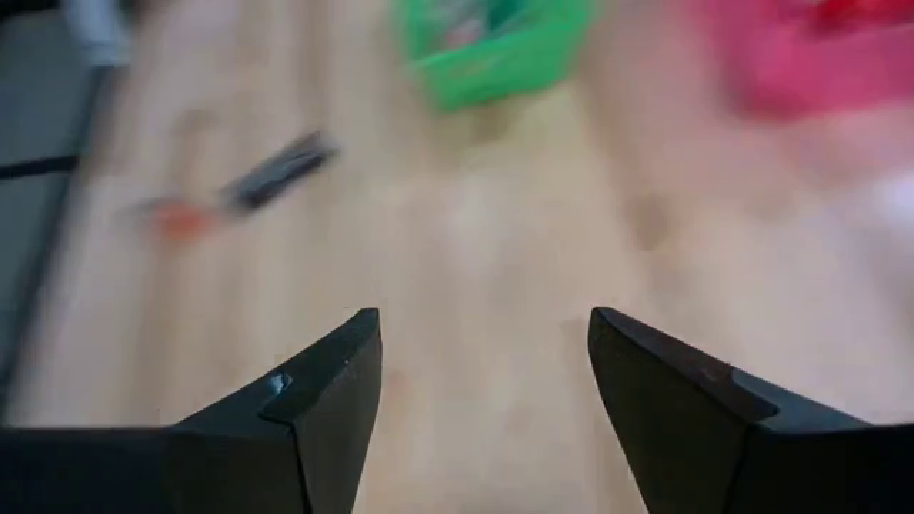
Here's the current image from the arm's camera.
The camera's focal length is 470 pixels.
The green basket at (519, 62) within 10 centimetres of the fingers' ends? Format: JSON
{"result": false}

